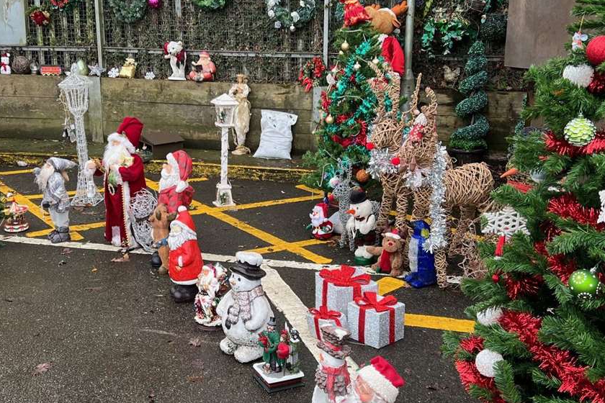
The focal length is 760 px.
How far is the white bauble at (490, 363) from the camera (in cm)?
363.9
